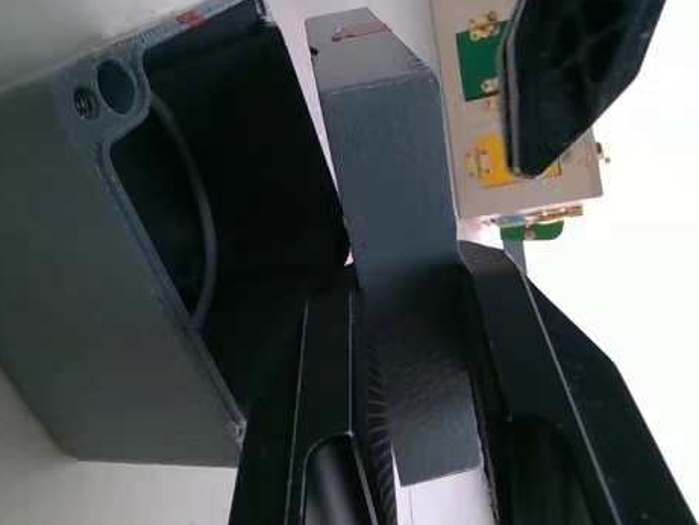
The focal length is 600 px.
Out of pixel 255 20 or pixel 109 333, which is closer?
pixel 109 333

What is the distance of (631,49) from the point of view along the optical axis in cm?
12.2

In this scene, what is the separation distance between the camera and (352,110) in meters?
0.078

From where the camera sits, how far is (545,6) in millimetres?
118

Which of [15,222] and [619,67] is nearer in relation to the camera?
[15,222]

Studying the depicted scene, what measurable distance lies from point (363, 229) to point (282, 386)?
2.5 cm

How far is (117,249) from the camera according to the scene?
8.5 cm

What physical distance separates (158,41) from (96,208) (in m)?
0.033

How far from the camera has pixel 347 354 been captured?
0.239 ft

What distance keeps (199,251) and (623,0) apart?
114mm

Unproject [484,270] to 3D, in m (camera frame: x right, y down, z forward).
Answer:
(0.018, 0.001, 0.083)

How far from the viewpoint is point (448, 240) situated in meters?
0.084

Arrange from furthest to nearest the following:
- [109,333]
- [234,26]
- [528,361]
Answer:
[234,26] → [109,333] → [528,361]

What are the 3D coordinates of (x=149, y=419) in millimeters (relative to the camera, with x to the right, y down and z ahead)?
(-34, 27, 101)

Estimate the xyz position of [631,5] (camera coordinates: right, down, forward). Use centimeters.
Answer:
(5.7, -5.2, 11.9)

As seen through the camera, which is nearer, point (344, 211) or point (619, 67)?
point (344, 211)

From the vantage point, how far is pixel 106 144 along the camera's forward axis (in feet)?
0.267

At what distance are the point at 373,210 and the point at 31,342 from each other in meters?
0.062

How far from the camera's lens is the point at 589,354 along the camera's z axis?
0.223 ft

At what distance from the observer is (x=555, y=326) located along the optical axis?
7.1 cm

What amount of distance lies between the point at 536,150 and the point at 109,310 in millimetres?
94

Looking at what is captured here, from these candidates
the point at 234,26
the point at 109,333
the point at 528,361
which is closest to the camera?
the point at 528,361

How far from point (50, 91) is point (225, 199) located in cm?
8.3
